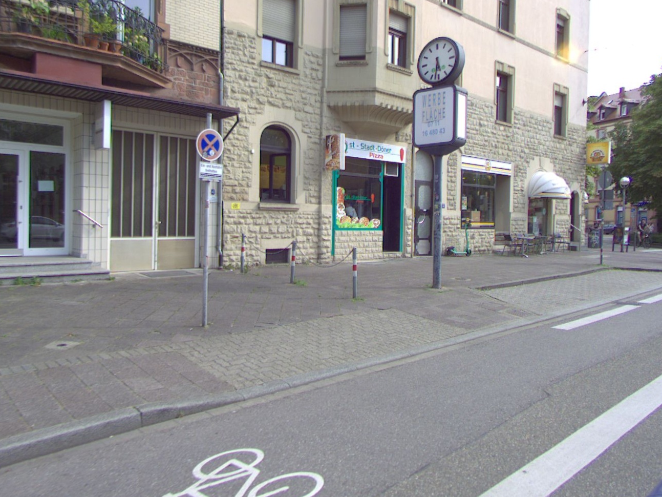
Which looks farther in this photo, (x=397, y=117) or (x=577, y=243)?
(x=577, y=243)

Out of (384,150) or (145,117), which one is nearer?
(145,117)

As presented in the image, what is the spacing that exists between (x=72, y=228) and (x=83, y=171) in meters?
1.31

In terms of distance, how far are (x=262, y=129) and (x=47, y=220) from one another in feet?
20.0

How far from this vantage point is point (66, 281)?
29.0 feet

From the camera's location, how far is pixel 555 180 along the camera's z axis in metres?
22.4

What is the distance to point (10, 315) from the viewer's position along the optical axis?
6.26 meters

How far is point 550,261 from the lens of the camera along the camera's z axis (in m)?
18.0

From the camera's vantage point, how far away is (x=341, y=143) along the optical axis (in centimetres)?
1381

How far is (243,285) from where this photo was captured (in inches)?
381

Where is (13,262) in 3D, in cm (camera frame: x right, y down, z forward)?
(-568, 24, 855)

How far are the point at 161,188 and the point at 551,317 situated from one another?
8.31m

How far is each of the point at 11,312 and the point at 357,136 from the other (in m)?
10.8

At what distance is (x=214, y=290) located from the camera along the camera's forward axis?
8.94 m

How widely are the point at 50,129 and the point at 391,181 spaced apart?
33.9 feet

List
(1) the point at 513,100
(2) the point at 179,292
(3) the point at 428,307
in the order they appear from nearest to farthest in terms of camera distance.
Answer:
(2) the point at 179,292
(3) the point at 428,307
(1) the point at 513,100

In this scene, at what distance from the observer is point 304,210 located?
13930 millimetres

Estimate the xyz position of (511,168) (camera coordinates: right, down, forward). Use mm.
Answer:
(7212, -3147, 21400)

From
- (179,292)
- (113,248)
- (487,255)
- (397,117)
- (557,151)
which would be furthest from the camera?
(557,151)

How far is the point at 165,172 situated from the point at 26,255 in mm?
3414

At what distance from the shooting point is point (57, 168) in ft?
36.8

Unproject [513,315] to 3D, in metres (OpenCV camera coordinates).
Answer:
(3.06, 1.07, 9.10)

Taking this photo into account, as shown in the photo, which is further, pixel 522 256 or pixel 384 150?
pixel 522 256
